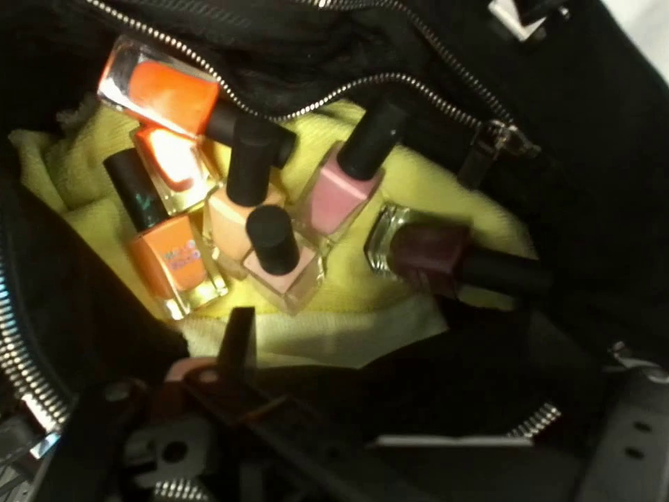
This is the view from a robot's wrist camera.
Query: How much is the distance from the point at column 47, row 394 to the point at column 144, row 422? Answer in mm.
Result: 70
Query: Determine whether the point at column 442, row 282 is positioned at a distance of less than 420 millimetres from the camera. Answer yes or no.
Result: yes
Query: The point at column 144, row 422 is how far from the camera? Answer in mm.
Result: 104
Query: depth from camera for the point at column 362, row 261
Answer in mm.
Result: 248
